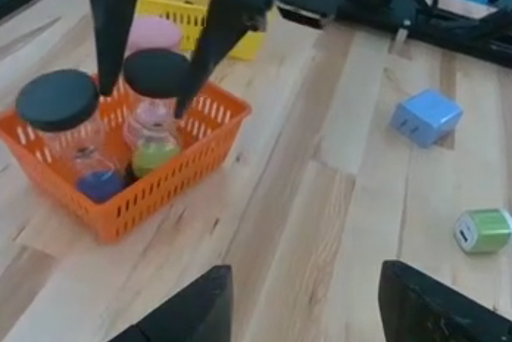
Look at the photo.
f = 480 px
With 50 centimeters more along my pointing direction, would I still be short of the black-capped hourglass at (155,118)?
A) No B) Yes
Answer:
A
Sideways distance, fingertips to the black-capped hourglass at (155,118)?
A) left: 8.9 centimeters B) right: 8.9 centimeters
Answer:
A
